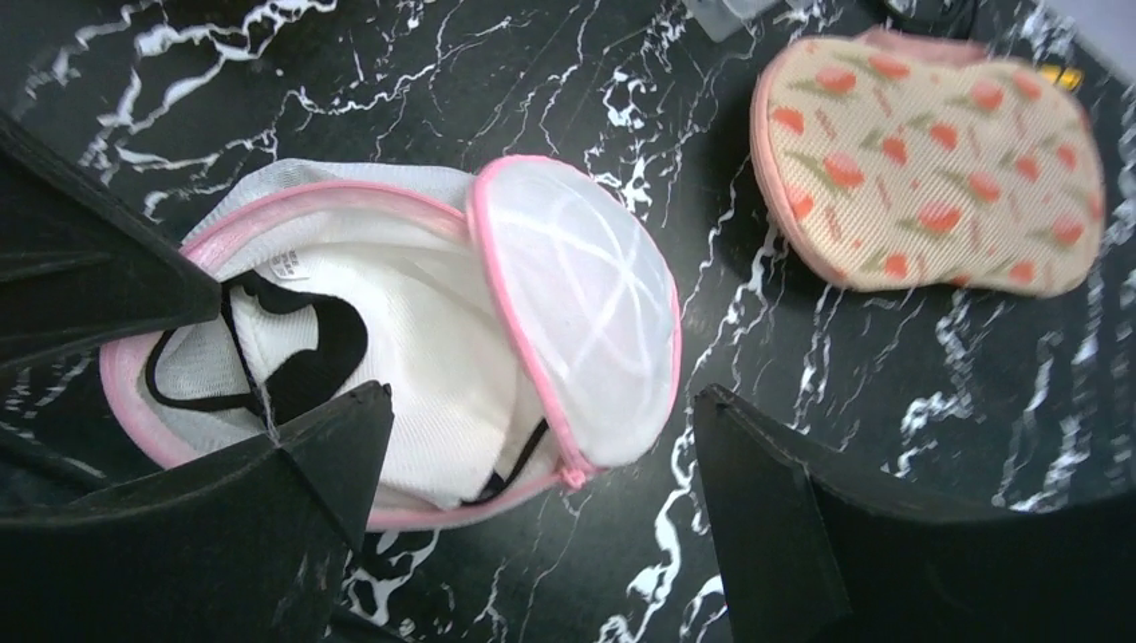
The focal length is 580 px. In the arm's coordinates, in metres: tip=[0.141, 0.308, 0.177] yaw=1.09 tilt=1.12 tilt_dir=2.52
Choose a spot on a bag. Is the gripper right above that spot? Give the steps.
Bag: pixel (452, 284)
Where the gripper would land: (492, 416)
Offset right in the picture: about -0.016 m
Offset up in the picture: about 0.050 m
Picture right, in the arm's axes = (cos(yaw), sin(yaw)) = (cos(1.09), sin(1.09)) = (0.462, 0.887)
Picture up, in the arm's axes = (-sin(yaw), cos(yaw)) = (-0.887, 0.462)
Move = offset right * picture right + offset up * picture up = -0.016 * (0.462, 0.887) + 0.050 * (-0.887, 0.462) = (-0.052, 0.009) m
Goal = tip + move = (0.141, 0.308) + (-0.052, 0.009) = (0.089, 0.317) m
Length of the move = sqrt((-0.052)^2 + 0.009^2) = 0.053 m
Lined up (within 0.02 m)? 0.053 >= 0.02, so no
